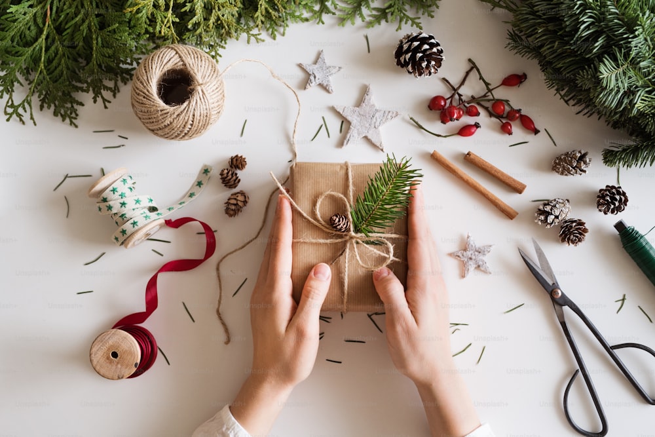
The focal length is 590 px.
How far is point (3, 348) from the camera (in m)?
0.63
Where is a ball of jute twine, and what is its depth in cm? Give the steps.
Location: (177, 92)
Edges: (177, 44), (179, 139)
Span in the image = √((179 - 177)² + (139 - 44)²) = 95 px
Physical span ≈ 9.3 cm
Distance from the camera = focal length · physical span / span in the image = 590 · 9.3 / 95 = 57.8 cm
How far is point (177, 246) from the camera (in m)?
0.64
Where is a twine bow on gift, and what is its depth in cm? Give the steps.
Location: (348, 236)
Edges: (272, 173), (378, 268)
Span in the image = √((378 - 272)² + (268 - 173)²) = 142 px
Physical span ≈ 14.2 cm
Distance from the camera = focal length · physical span / span in the image = 590 · 14.2 / 142 = 59.0 cm
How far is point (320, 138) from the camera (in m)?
0.64
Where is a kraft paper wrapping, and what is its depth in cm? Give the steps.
Location: (331, 253)
Edges: (314, 162), (360, 310)
Span in the image = √((360 - 314)² + (310 - 162)²) = 155 px
Physical span ≈ 15.5 cm
Distance from the camera = focal length · physical span / span in the image = 590 · 15.5 / 155 = 59.0 cm
